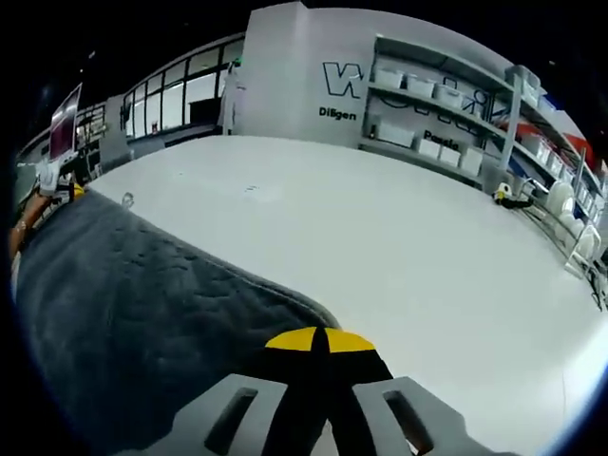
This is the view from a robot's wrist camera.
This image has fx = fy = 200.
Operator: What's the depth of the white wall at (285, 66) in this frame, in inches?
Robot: ~70.9 in
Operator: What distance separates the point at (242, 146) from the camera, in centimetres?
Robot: ~60.8 cm
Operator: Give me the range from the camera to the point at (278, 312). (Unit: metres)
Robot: ~0.124 m
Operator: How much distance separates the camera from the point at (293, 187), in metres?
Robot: ~0.313 m
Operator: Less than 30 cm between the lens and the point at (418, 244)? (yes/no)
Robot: Yes
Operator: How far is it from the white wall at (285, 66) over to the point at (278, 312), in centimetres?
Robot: ~274.3 cm
